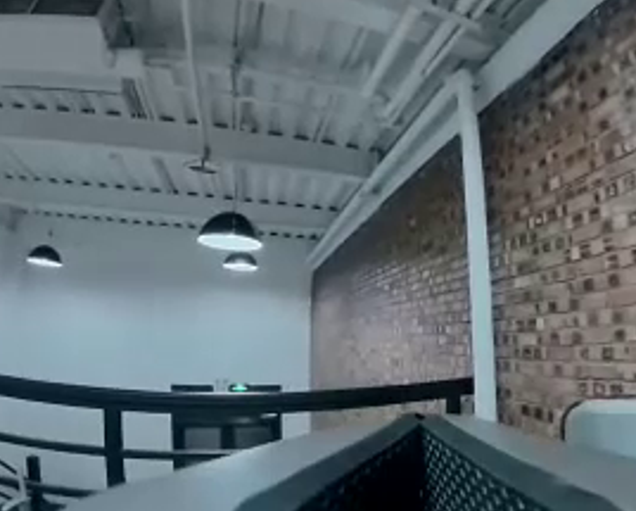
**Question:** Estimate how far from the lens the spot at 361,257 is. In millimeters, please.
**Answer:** 3850

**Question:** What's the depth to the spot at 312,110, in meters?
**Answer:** 3.010

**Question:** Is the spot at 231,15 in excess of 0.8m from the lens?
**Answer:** yes

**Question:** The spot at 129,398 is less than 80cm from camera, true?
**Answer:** no

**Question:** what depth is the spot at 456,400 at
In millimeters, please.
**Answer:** 1518

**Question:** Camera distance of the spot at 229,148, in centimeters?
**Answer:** 329.8

